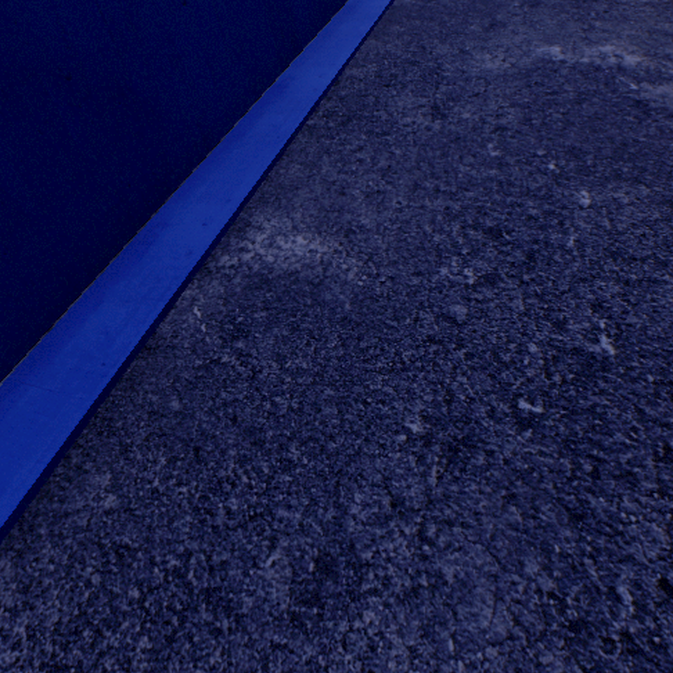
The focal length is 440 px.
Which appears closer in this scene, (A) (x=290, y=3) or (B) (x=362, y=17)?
(A) (x=290, y=3)

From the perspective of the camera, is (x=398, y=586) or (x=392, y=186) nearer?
(x=398, y=586)

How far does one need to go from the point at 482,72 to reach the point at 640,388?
9.53 feet

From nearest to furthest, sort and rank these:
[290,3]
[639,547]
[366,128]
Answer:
[639,547]
[366,128]
[290,3]

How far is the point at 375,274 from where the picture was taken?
217 centimetres

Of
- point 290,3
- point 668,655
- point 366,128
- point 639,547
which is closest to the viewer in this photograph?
point 668,655

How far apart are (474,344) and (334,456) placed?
0.74 meters

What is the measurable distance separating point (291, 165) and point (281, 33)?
5.33ft

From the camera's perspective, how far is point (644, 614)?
1.19 metres

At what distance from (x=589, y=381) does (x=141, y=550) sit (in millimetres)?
1694

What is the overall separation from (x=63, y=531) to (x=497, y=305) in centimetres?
190

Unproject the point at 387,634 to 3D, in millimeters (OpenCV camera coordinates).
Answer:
(142, 838, 1242)

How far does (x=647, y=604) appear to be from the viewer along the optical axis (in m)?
1.20

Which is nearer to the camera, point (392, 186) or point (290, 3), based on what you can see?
point (392, 186)

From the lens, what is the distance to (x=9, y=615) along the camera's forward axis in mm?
1416

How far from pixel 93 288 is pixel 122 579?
1.48 metres

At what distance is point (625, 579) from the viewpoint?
4.08ft

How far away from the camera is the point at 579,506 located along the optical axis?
1.38 metres

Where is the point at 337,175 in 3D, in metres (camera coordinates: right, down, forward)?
(0.00, -1.02, 2.79)

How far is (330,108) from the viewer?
340 cm

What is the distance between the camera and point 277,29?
366 cm

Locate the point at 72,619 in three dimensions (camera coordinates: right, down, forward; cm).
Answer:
(-82, 88, 138)

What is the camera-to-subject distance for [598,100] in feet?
9.64
